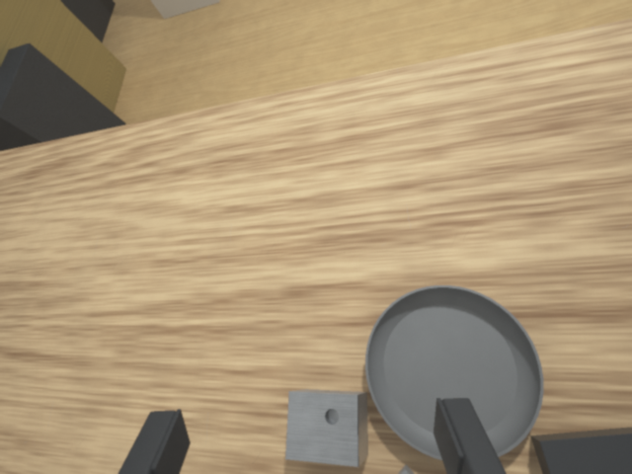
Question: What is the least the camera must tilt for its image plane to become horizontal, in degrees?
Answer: 27°

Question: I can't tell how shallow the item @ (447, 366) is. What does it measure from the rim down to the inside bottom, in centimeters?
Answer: 2.0 centimeters

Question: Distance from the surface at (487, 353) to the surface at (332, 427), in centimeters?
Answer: 15.4 centimeters

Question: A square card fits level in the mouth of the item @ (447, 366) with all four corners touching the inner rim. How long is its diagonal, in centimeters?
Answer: 14.1 centimeters

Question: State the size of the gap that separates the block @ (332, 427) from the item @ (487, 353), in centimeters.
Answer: 0.6 centimeters

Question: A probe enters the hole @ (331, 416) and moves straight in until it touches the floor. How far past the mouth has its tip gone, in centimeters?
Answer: 1.1 centimeters

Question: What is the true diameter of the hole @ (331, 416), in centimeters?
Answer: 1.2 centimeters

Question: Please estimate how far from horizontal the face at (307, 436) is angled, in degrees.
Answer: 0°

